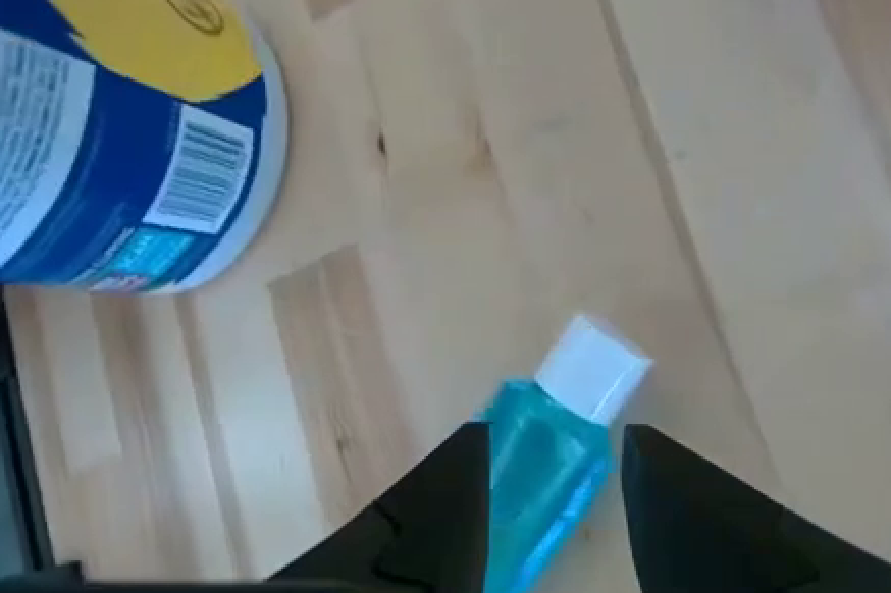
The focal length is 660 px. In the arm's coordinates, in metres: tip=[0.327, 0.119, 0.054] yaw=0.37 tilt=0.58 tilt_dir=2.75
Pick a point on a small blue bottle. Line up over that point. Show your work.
Small blue bottle: pixel (549, 414)
Where the gripper would land: (645, 416)
Error right in the picture ≈ -0.015 m
Error up in the picture ≈ 0.002 m
Picture right, in the arm's axes = (cos(yaw), sin(yaw)) = (cos(0.37), sin(0.37)) = (0.932, 0.362)
Picture up, in the arm's axes = (-sin(yaw), cos(yaw)) = (-0.362, 0.932)
Move = error right * picture right + error up * picture up = -0.015 * (0.932, 0.362) + 0.002 * (-0.362, 0.932) = (-0.015, -0.004) m
Goal = tip + move = (0.327, 0.119) + (-0.015, -0.004) = (0.312, 0.115) m
Length of the move = sqrt((-0.015)^2 + (-0.004)^2) = 0.016 m
Lined up before the move (within 0.02 m)? 0.016 < 0.02, so yes
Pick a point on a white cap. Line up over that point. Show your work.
White cap: pixel (596, 365)
Where the gripper would land: (645, 416)
Error right in the picture ≈ -0.004 m
Error up in the picture ≈ 0.014 m
Picture right, in the arm's axes = (cos(yaw), sin(yaw)) = (cos(0.37), sin(0.37)) = (0.932, 0.362)
Picture up, in the arm's axes = (-sin(yaw), cos(yaw)) = (-0.362, 0.932)
Move = error right * picture right + error up * picture up = -0.004 * (0.932, 0.362) + 0.014 * (-0.362, 0.932) = (-0.009, 0.012) m
Goal = tip + move = (0.327, 0.119) + (-0.009, 0.012) = (0.318, 0.131) m
Length of the move = sqrt((-0.009)^2 + 0.012^2) = 0.015 m
Lined up before the move (within 0.02 m)? 0.015 < 0.02, so yes
